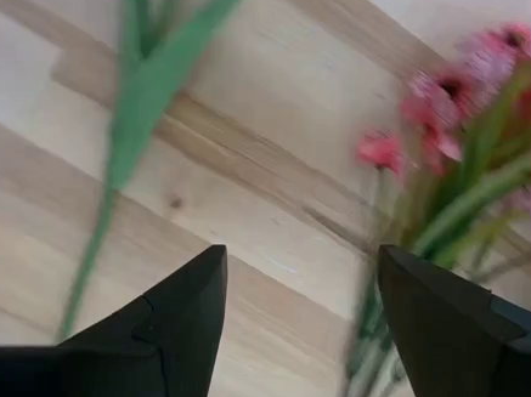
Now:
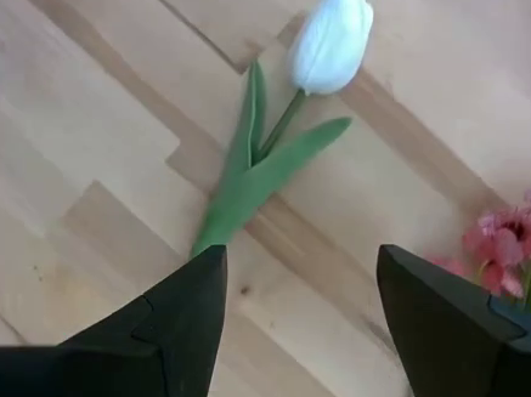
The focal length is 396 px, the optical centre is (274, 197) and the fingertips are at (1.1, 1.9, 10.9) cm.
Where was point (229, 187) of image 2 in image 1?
[128, 94]
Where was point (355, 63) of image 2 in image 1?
out of view
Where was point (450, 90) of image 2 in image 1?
out of view
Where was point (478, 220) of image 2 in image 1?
[410, 82]
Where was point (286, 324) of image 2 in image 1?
[228, 230]
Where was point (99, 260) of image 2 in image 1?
[14, 200]
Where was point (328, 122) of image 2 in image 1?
out of view
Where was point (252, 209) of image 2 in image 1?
[158, 113]
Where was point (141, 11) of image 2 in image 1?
out of view
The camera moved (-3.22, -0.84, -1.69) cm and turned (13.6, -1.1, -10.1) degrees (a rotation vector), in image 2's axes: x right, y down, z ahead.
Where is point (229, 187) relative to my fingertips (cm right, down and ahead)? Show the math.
In image 1: (128, 94)
Lens distortion: small
Without the rotation = (128, 94) rotated by (-13.6, 1.1, 10.1) degrees = (153, 168)
Disparity in x = 153 - 229 = -76 px
Pixels from centre = 153 - 274 = -121 px
Depth = (focal length × move right - pixels from centre × move ahead) / disparity = (396 × (-3.22) - (-121) × (-1.69)) / (-76) = (-1275.12 - 204.49) / (-76) = -1479.61 / (-76) = 19.5 cm
Right of the camera = (x - centre x) × depth / focal length = (229 - 274) × 19.5 / 396 = -2.2 cm
Down from the camera = (y - centre y) × depth / focal length = (187 - 197) × 19.5 / 396 = -0.5 cm
Offset = (right, down, depth) - fingertips = (-2.2, -0.5, 19.5) - (1.1, 1.9, 10.9) = (-3.3, -2.4, 8.6) cm
Between the fingers? no
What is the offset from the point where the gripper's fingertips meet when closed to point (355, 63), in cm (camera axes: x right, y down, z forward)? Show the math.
In image 1: out of view, so can't triangulate
Estimated depth ≈ 17.5 cm
Right of the camera = (x - centre x) × depth / focal length = (355 - 274) × 17.5 / 396 = 3.6 cm
Down from the camera = (y - centre y) × depth / focal length = (63 - 197) × 17.5 / 396 = -5.9 cm
Offset = (right, down, depth) - fingertips = (3.6, -5.9, 17.5) - (1.1, 1.9, 10.9) = (2.5, -7.8, 6.6) cm
Between the fingers? no
